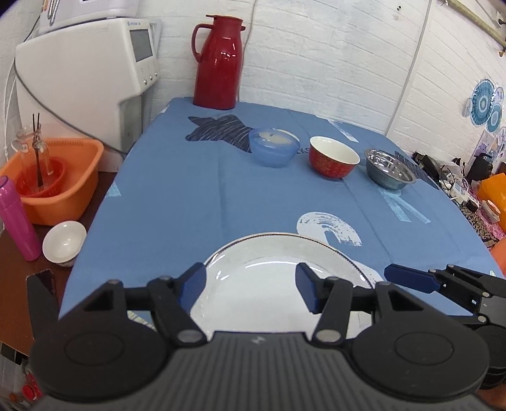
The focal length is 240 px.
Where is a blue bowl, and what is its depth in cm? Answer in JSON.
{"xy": [274, 152], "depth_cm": 41.2}
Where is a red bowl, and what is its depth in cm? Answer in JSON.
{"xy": [334, 161], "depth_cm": 41.4}
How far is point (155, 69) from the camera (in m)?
0.589
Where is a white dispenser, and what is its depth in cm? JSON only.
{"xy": [85, 78], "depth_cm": 40.9}
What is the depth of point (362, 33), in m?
0.627
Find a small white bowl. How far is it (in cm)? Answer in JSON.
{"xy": [65, 241], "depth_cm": 37.6}
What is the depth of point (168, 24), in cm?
53.9
